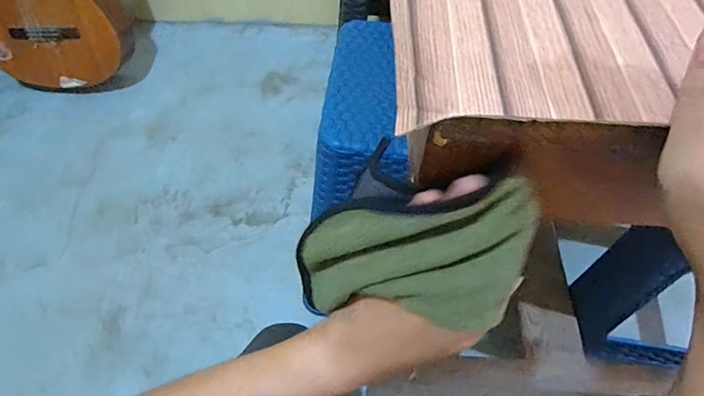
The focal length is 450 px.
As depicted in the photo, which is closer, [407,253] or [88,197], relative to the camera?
[407,253]

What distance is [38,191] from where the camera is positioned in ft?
3.505

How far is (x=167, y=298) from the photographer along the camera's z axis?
3.091ft

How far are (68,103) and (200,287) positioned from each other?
0.671m

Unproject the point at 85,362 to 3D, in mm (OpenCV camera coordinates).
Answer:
(-508, 314, 866)

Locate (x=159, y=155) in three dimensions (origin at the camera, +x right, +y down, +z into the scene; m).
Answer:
(-0.483, -0.107, 1.140)

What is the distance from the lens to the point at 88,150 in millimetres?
1131

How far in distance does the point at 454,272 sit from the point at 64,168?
1.122 meters

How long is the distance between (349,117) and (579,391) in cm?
56.2

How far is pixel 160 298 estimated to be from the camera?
0.939m

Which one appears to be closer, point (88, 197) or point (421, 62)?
point (421, 62)

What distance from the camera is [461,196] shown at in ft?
0.848

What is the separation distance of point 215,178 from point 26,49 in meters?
0.632

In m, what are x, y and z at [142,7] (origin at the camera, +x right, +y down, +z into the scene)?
(-0.666, -0.603, 1.439)

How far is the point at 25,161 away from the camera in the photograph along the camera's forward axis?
1.128 m

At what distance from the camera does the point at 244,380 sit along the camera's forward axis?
1.109ft

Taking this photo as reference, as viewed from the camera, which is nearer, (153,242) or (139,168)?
(153,242)

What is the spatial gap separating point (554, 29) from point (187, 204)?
963 millimetres

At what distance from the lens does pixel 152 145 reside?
3.829 ft

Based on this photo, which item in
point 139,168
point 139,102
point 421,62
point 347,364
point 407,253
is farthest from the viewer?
point 139,102

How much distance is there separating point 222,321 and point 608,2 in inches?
34.39

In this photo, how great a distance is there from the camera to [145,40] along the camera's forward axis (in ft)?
4.605

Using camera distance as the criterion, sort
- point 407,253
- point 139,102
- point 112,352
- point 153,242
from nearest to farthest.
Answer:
point 407,253 → point 112,352 → point 153,242 → point 139,102
